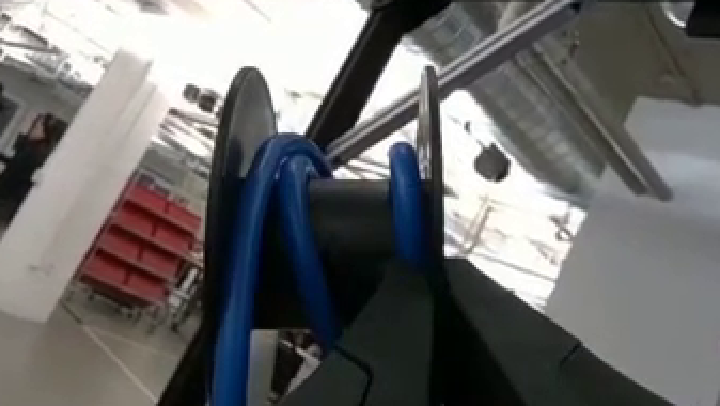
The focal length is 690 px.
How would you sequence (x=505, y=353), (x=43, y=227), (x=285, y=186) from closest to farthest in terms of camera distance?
(x=505, y=353)
(x=285, y=186)
(x=43, y=227)

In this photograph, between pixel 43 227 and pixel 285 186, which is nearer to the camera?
pixel 285 186

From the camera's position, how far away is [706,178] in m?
3.552

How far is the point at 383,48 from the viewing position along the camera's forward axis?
0.722 meters

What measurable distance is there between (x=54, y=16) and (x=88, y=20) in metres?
0.246

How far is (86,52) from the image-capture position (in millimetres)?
5288

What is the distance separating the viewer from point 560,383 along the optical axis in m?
0.066

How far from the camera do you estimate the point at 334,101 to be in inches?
27.83

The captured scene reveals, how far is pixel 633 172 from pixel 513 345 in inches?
148.17

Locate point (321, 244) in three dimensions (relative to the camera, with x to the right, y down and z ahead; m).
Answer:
(-0.006, 0.007, 0.111)

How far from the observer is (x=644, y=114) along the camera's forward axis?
388.0cm

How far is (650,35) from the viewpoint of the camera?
3379 mm

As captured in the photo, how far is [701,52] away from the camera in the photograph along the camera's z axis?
3.329 metres

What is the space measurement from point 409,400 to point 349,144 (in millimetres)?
638

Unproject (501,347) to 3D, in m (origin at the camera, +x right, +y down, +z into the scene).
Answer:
(0.015, 0.015, 0.074)

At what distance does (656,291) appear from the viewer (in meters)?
3.488

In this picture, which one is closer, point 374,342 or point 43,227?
point 374,342

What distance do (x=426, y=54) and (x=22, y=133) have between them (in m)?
3.395

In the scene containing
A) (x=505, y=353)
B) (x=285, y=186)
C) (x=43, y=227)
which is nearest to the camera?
(x=505, y=353)

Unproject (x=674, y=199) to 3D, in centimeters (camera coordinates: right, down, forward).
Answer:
(164.7, -1.8, 361.5)

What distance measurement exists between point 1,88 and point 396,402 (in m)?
5.804

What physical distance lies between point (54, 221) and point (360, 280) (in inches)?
206.37
